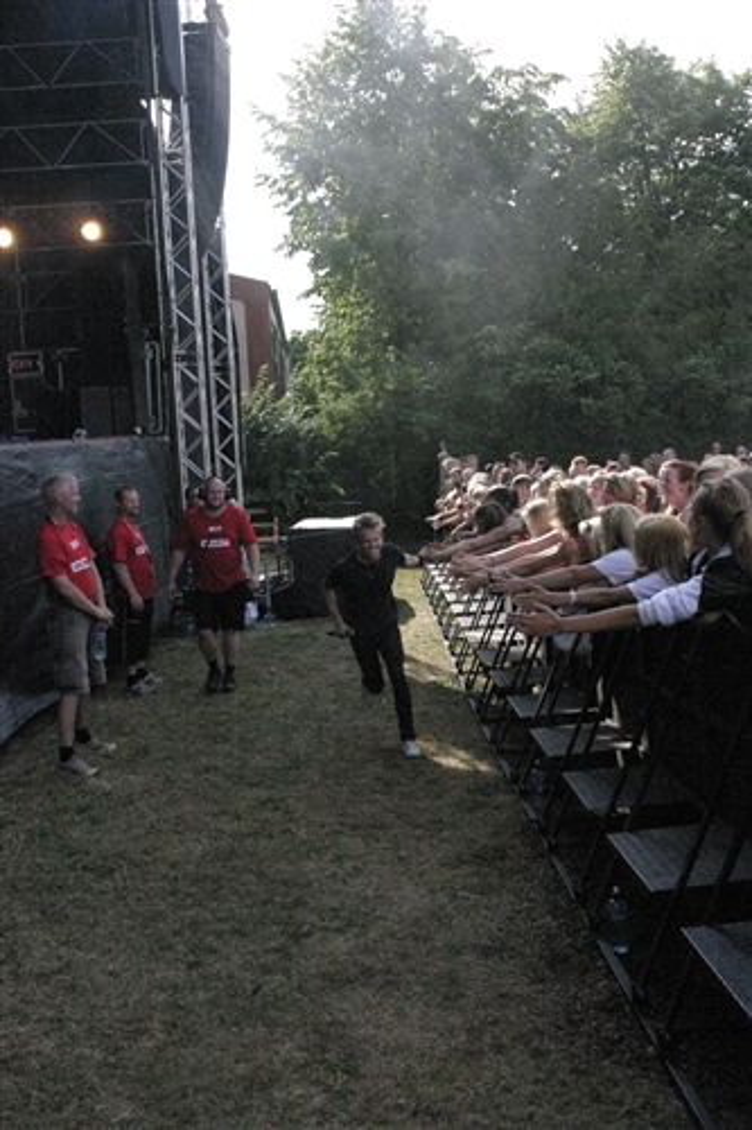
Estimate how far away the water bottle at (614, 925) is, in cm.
386.3
